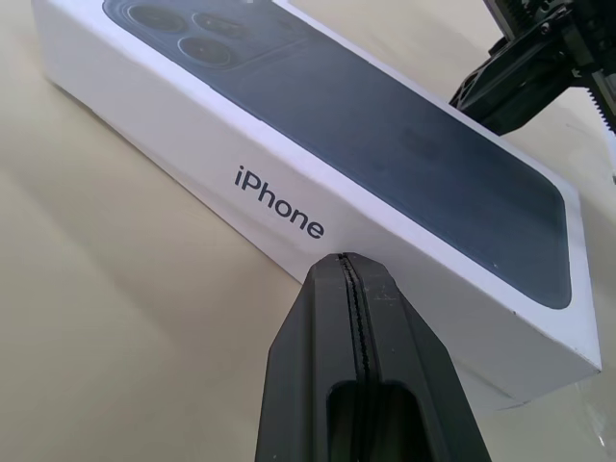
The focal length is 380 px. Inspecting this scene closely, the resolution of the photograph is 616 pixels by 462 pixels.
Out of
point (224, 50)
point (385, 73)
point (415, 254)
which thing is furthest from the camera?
point (385, 73)

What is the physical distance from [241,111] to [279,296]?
0.06 meters

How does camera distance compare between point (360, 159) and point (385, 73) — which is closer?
point (360, 159)

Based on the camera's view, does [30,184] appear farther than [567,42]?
No

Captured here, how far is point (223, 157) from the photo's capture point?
10.4 centimetres

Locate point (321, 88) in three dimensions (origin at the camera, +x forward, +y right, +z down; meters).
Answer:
(0.120, 0.005, -0.046)

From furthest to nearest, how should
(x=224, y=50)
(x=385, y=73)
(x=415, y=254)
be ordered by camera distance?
1. (x=385, y=73)
2. (x=224, y=50)
3. (x=415, y=254)

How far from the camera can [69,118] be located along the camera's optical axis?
124mm

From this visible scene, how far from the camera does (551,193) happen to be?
137mm

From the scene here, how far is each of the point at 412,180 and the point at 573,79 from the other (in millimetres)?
122

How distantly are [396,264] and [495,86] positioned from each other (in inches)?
4.67

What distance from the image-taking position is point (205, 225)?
12.1 cm

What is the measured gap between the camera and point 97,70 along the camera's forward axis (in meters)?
0.11

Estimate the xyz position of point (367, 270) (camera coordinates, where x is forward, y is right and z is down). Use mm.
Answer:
(86, 14, 8)

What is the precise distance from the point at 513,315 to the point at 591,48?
136mm

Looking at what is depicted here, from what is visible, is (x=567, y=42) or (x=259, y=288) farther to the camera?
(x=567, y=42)

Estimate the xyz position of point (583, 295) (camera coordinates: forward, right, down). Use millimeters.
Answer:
(101, 74, 17)

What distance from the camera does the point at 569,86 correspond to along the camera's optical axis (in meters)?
0.17

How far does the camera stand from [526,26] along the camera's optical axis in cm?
16.8

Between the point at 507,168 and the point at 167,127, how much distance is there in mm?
116

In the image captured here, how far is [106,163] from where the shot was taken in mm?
121

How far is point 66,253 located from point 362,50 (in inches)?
5.12

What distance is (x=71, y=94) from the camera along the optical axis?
12.5cm
